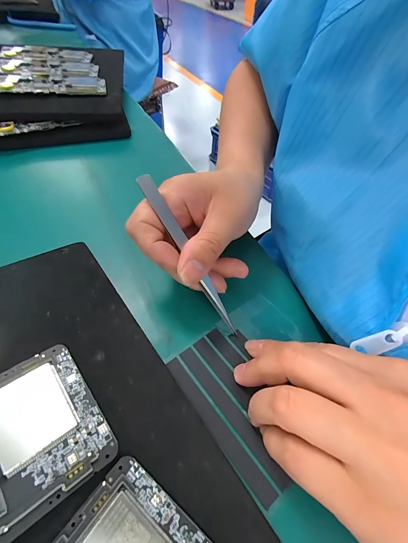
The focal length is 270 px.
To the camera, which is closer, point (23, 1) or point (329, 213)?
point (329, 213)

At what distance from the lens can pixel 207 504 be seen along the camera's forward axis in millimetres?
132

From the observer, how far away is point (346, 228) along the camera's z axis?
190 mm

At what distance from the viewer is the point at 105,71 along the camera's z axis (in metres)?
0.434

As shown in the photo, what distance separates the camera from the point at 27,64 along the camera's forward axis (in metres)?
0.397

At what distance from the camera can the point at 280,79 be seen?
0.235 meters

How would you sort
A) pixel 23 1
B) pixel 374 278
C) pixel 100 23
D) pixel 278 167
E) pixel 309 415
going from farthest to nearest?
pixel 100 23
pixel 23 1
pixel 278 167
pixel 374 278
pixel 309 415

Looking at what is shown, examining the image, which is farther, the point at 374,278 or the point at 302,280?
the point at 302,280

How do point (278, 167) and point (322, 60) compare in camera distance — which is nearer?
point (322, 60)

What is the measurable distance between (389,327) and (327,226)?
82 mm

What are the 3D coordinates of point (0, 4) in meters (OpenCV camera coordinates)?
(-0.527, -0.693, 0.657)

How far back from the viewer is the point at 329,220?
0.653 ft

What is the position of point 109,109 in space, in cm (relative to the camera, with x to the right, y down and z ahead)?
(-12.4, -21.2, 34.4)

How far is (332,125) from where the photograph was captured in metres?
0.193

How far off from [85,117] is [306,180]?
291mm

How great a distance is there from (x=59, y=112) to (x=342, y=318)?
382 mm

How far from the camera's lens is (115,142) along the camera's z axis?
354mm

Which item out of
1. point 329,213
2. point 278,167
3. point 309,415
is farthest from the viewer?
point 278,167

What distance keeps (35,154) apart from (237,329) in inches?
12.79

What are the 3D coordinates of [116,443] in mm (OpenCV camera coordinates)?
(-45, 89, 139)

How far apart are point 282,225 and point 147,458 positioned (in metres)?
0.192

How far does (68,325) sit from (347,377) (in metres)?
0.162

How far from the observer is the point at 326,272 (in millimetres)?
196
